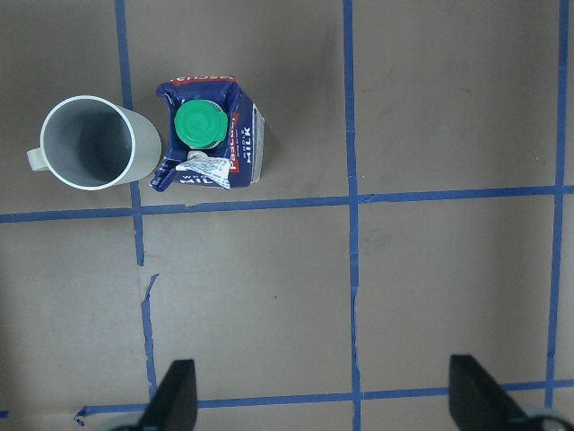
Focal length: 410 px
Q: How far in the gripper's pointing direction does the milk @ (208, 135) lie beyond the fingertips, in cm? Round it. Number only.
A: 12
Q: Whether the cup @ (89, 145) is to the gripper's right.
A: No.
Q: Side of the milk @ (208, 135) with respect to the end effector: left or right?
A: left
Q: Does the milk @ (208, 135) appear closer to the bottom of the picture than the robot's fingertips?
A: No.
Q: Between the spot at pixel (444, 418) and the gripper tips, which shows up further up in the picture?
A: The gripper tips.
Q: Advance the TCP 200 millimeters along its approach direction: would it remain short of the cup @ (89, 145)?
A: Yes.
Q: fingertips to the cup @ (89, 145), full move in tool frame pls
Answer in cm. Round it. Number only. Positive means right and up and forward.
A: [-23, 11, 30]
